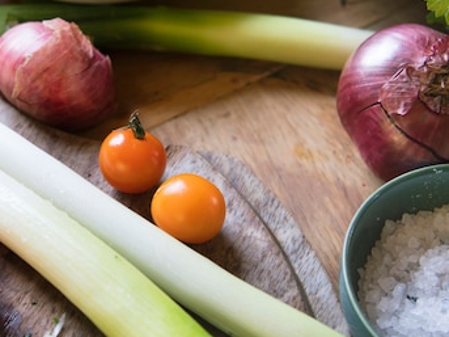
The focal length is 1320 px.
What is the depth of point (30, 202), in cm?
52.2
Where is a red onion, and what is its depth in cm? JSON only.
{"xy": [53, 74], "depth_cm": 56.4}
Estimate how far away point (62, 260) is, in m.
0.506
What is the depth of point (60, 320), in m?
0.514
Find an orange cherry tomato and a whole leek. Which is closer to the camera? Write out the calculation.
Orange cherry tomato: pixel (132, 158), depth ~ 54.1 cm
Whole leek: pixel (178, 29), depth ~ 61.4 cm
Compare the depths: 54.1 < 61.4
Closer: orange cherry tomato
